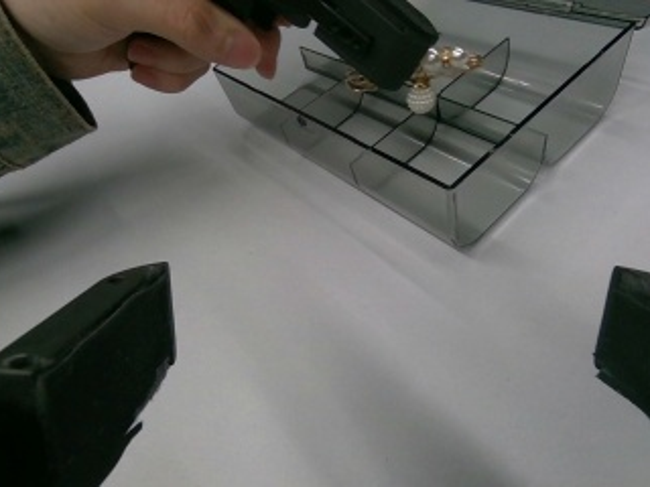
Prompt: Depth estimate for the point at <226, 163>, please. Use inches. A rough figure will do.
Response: 11 in

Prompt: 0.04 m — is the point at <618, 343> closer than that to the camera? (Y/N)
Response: N

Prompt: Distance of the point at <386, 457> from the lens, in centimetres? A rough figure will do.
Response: 15 cm

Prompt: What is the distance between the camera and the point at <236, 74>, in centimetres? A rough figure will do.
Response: 27 cm

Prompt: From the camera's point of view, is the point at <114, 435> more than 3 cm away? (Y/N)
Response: Y

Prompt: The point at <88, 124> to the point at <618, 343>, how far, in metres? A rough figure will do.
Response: 0.26 m

